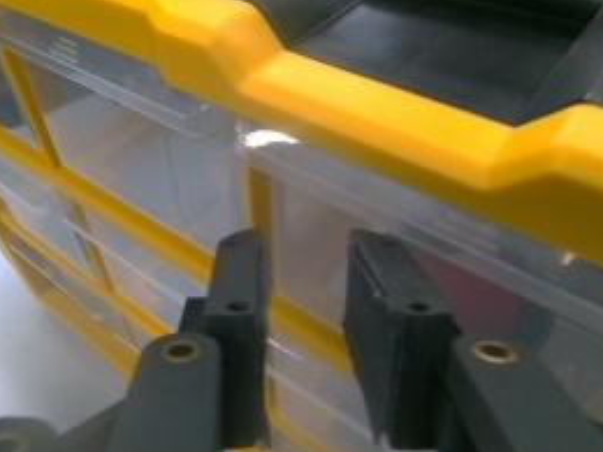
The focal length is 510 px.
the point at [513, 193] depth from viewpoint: 0.082 m
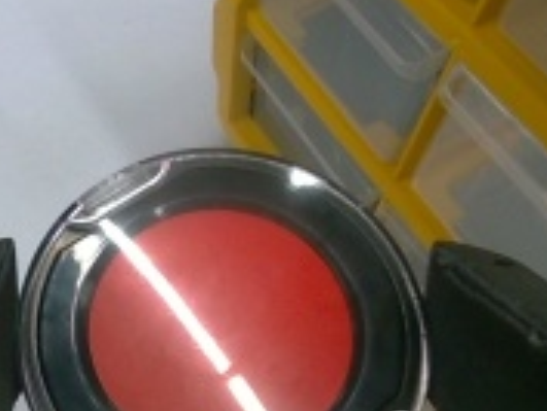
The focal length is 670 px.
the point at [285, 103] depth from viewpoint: 0.360 m
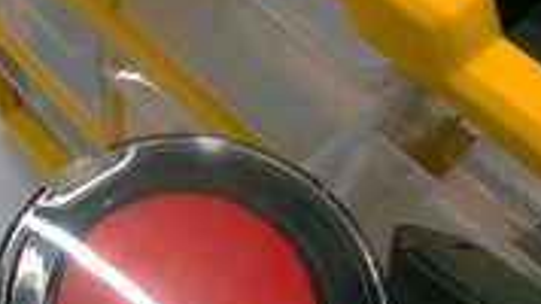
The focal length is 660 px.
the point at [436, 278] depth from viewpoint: 0.091 m
